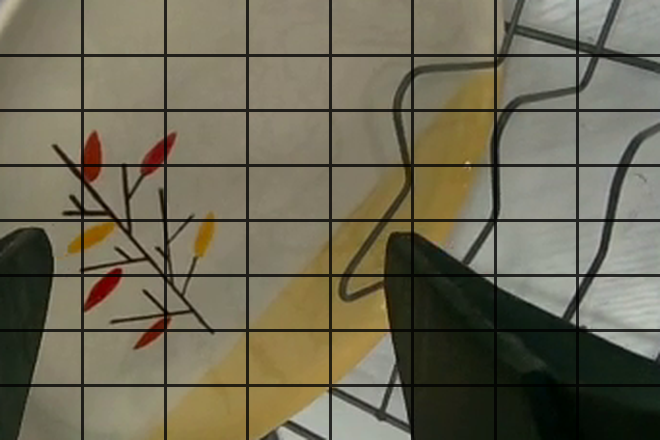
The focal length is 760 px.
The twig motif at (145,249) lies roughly 0.06 m from the fingertips.
